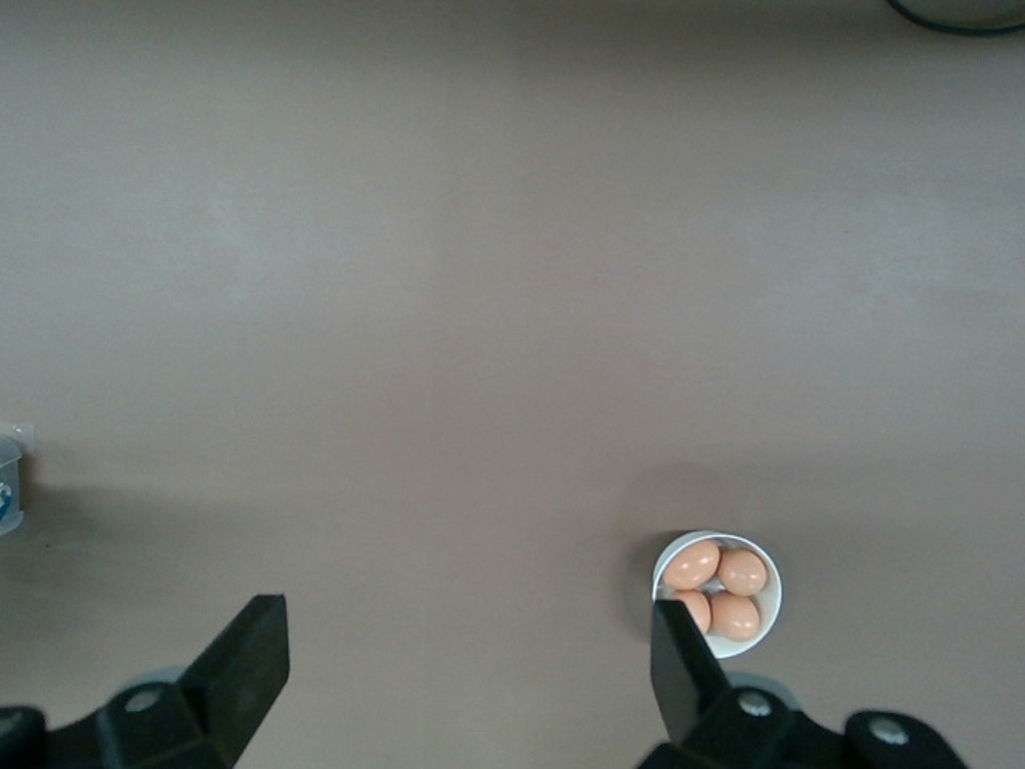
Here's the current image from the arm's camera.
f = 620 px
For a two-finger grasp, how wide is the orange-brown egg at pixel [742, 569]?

43 millimetres

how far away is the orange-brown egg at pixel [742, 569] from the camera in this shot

571 millimetres

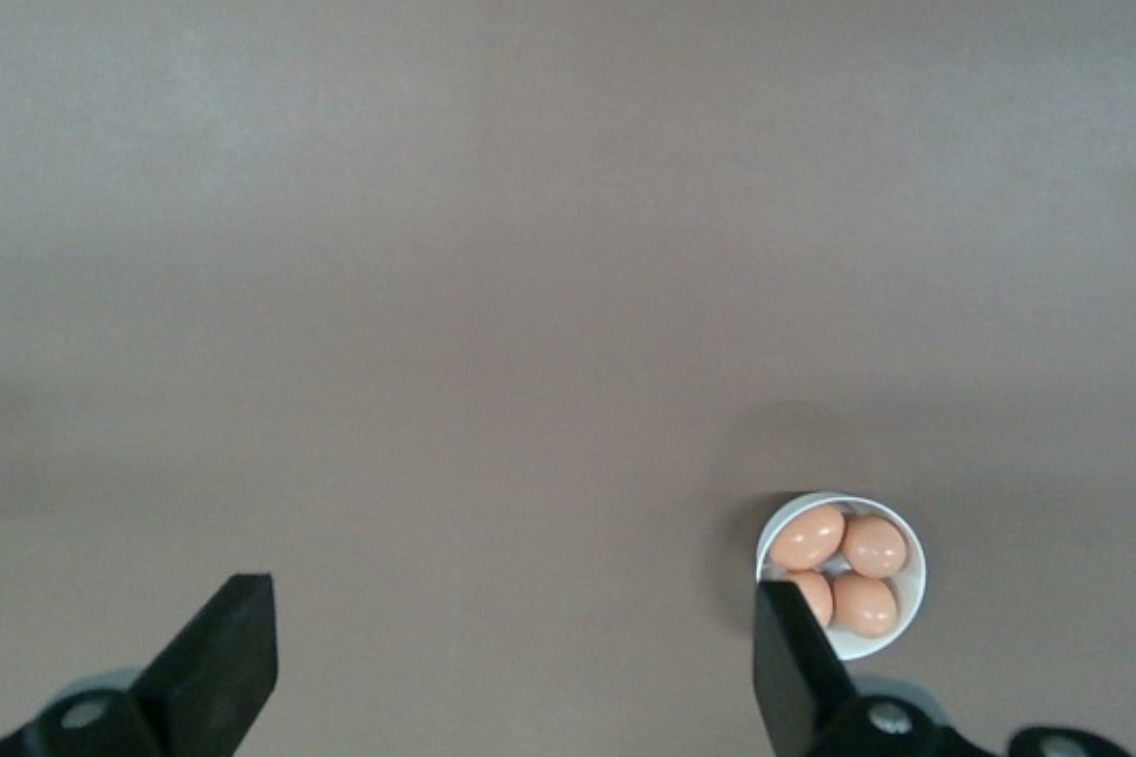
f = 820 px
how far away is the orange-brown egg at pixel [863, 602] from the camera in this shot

563 millimetres

